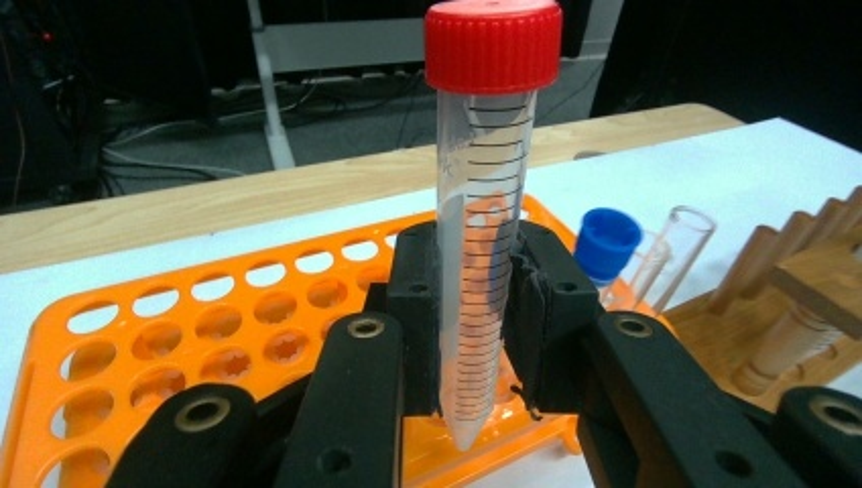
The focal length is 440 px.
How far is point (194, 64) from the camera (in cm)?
131.6
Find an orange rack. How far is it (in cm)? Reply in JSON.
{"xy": [226, 320], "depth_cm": 18.4}
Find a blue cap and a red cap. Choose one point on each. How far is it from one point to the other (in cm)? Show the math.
Blue cap: at (608, 238), depth: about 12.0 cm
Red cap: at (493, 37), depth: about 5.7 cm
Gap in the image plane: about 4.8 cm
Depth gap = 12.0 - 5.7 = 6.3 cm
Distance = sqrt(gap in the image plane^2 + depth gap^2) = sqrt(4.8^2 + 6.3^2) = 7.9 cm
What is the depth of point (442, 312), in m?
0.09
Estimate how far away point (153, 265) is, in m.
0.26
